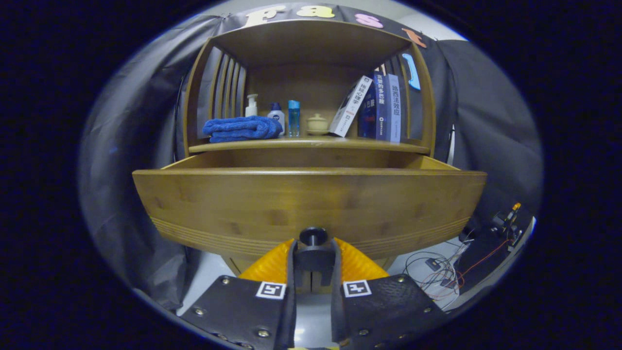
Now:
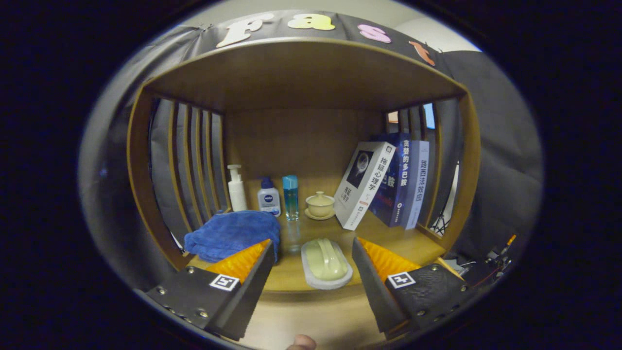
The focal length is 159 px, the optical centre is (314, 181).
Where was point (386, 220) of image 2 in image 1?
[372, 135]
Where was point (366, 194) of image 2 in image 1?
[351, 106]
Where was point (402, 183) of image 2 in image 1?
[380, 101]
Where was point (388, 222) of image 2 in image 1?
[374, 135]
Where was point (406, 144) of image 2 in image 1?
[380, 77]
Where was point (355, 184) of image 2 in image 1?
[344, 106]
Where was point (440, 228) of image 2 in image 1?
hidden
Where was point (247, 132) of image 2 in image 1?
[264, 80]
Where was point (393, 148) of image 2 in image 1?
[370, 79]
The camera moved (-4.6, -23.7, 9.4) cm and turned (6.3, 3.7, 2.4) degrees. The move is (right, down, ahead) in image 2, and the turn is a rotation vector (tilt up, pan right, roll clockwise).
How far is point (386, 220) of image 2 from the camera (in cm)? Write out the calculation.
In image 1: (372, 135)
Lens distortion: too large to triangulate
Depth by eye ≈ 37.7 cm
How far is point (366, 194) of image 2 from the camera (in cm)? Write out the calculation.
In image 1: (351, 106)
Lens distortion: too large to triangulate
Depth by eye ≈ 34.6 cm
